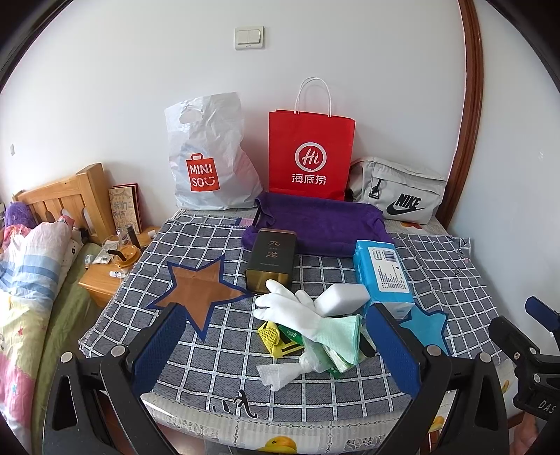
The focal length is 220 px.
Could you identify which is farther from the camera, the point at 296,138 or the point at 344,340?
the point at 296,138

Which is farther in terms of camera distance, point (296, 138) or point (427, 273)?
point (296, 138)

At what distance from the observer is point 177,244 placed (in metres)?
0.479

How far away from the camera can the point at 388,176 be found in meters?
0.551

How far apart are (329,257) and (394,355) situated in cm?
40.1

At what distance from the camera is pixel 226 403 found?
0.731 ft

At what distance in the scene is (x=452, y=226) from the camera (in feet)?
2.220

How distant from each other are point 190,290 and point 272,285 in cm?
16.4

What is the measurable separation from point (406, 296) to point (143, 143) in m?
0.912

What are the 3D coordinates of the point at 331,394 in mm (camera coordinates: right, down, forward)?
(77, 212, 242)

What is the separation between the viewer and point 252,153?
2.158 ft

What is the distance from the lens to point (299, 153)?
540 mm

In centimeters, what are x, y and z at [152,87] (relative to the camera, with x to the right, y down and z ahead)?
(-42.4, -53.2, 49.8)

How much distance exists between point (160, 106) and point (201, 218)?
0.445 m

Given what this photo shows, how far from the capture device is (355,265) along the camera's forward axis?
431mm

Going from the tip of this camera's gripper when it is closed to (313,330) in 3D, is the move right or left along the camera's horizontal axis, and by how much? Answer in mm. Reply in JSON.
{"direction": "right", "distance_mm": 49}

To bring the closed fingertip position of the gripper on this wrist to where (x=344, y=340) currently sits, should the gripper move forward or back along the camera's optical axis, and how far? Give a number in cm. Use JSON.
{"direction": "forward", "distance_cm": 12.2}

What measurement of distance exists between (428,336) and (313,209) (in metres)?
0.446

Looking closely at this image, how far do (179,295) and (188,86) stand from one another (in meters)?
0.624

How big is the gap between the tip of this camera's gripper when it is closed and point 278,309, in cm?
17.3

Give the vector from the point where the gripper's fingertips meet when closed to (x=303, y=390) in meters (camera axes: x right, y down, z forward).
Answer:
(0.038, 0.170, 0.118)

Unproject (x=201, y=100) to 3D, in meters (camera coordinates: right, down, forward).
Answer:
(-0.167, -0.317, 0.380)

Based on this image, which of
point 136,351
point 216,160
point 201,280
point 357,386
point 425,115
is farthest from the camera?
point 425,115

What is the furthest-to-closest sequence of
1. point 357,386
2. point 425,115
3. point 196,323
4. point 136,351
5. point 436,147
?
1. point 436,147
2. point 425,115
3. point 196,323
4. point 357,386
5. point 136,351

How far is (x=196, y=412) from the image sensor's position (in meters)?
0.209

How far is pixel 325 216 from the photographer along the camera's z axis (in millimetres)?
587

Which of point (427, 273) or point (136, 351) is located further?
point (427, 273)
